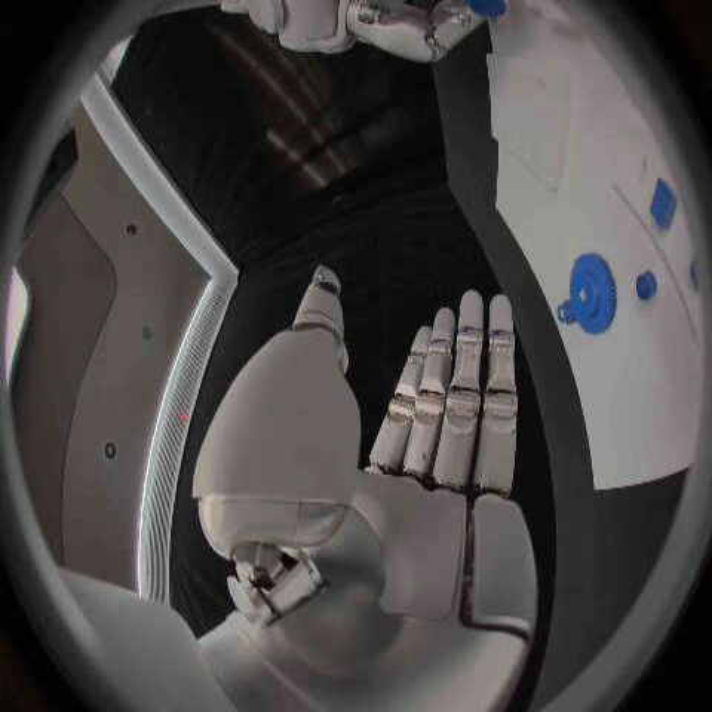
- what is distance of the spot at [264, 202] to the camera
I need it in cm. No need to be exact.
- 119 cm
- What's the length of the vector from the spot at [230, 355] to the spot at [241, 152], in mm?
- 1128 mm
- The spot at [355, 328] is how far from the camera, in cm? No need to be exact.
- 88 cm
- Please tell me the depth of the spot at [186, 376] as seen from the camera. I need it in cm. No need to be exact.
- 126 cm
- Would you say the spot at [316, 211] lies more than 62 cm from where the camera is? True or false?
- True
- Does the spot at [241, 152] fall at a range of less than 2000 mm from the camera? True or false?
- True
